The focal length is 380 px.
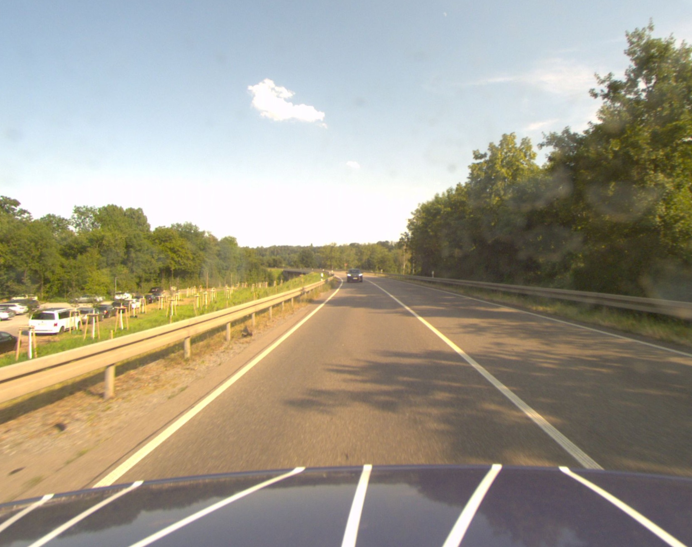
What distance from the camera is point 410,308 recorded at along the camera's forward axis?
15.8m

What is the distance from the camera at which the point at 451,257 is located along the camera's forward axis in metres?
39.5

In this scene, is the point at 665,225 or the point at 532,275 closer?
the point at 665,225

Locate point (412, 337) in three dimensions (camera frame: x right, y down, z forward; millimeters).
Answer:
(1648, 1566, 9176)

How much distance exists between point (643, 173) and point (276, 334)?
11795 mm

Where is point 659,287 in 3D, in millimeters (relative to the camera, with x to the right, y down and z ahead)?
(9859, 444, 11380)

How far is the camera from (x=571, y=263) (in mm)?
16879

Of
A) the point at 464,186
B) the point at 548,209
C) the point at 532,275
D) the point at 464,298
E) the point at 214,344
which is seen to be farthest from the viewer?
the point at 464,186

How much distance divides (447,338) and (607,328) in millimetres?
4174

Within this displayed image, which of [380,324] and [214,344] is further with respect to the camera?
[380,324]

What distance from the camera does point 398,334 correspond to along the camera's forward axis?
9722 millimetres

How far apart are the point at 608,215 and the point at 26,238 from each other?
79.5 m

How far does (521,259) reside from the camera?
22560 mm

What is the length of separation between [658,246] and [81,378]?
578 inches

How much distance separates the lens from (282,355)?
7.78 meters

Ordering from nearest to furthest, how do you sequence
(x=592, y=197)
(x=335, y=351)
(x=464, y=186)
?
(x=335, y=351) < (x=592, y=197) < (x=464, y=186)

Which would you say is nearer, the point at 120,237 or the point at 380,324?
the point at 380,324

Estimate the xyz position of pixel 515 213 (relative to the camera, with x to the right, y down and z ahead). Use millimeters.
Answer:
(8938, -3124, 19430)

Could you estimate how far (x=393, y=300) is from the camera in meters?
20.2

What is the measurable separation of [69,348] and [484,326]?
2154 cm

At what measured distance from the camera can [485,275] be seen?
2672 cm

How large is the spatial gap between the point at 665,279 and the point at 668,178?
330 centimetres

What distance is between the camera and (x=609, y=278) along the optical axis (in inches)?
533
